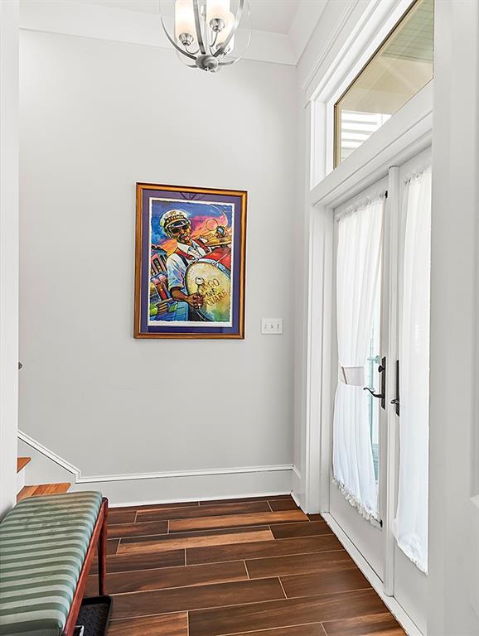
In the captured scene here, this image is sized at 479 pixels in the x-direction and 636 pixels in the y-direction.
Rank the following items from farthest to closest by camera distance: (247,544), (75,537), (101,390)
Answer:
(101,390)
(247,544)
(75,537)

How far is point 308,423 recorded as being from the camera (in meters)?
2.72

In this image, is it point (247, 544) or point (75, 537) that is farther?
point (247, 544)

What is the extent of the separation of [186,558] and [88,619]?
0.57 metres

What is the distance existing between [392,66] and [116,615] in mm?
2764

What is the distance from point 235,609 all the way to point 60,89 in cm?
308

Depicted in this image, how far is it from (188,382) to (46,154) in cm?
174

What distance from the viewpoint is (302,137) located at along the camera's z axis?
288cm

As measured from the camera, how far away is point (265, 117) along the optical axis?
2.97 metres

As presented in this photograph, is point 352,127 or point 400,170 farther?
point 352,127

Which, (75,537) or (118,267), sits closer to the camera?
(75,537)

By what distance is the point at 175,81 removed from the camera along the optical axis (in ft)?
9.34

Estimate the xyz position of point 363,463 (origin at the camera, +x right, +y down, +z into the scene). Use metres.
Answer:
(0.64, 0.75, 2.17)

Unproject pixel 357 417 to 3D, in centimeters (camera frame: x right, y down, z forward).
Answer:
(63, 53, 223)

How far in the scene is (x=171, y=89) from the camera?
2.84 metres

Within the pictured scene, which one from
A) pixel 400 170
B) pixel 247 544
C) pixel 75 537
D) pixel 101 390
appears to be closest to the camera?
pixel 75 537

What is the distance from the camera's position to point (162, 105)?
9.29ft

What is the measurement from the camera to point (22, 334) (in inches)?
105

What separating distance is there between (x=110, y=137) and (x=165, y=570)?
8.44ft

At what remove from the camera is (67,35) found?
2695 mm

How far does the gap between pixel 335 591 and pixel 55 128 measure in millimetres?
3045

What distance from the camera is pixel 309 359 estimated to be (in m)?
2.70

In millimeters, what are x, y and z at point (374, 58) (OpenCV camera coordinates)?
(696, -1343, 2174)
